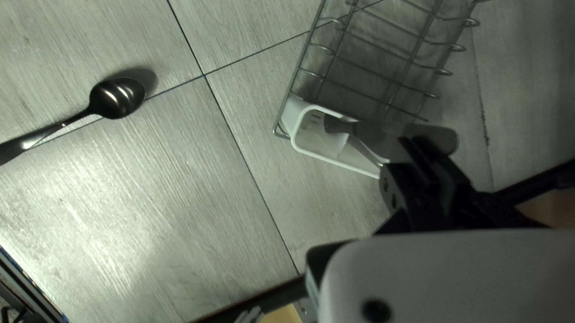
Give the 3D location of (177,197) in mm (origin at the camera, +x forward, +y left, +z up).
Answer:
(397, 130, -46)

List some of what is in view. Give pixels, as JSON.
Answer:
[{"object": "caddy", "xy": [302, 134]}, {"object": "dark-handled utensil", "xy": [445, 139]}]

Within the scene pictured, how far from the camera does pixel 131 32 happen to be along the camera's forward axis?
0.326 m

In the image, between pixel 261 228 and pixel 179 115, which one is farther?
pixel 261 228

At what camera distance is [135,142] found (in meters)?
0.366

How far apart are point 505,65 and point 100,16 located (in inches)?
18.17

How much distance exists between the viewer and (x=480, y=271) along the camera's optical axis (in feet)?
0.244

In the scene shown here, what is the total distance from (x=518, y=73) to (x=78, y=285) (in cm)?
62.2

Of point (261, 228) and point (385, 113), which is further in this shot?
point (261, 228)

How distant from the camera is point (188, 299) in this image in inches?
17.84

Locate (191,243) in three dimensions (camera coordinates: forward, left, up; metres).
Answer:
(0.423, 0.121, -0.108)

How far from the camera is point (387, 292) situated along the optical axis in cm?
7.2

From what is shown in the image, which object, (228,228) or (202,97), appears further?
(228,228)

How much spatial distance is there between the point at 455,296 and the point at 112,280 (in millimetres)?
458

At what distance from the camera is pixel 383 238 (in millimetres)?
84

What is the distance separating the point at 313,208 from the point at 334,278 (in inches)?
14.06

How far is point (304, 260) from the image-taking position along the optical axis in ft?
0.345

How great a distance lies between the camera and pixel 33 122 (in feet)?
1.121
